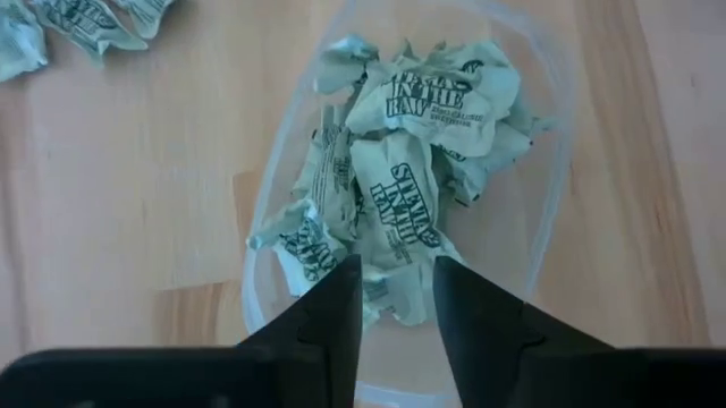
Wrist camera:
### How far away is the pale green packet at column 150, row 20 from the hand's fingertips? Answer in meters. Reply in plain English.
From the fingertips, the distance to the pale green packet at column 150, row 20 comes to 0.162 meters.

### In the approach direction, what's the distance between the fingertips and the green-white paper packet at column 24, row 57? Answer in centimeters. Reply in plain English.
Counting only the direction the gripper points, the green-white paper packet at column 24, row 57 is ahead of the jaw tips by 8.1 centimeters.

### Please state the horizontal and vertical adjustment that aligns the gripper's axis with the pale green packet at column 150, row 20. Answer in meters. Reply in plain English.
The in-plane displacement from the gripper axis to the pale green packet at column 150, row 20 amounts to 0.110 meters to the left and 0.079 meters up.

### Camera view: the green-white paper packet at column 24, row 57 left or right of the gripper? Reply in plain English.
To center on the green-white paper packet at column 24, row 57, the arm must translate left.

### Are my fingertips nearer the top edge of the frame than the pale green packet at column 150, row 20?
No.

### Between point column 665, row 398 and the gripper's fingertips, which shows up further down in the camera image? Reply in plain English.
Point column 665, row 398 is further down in the camera image.

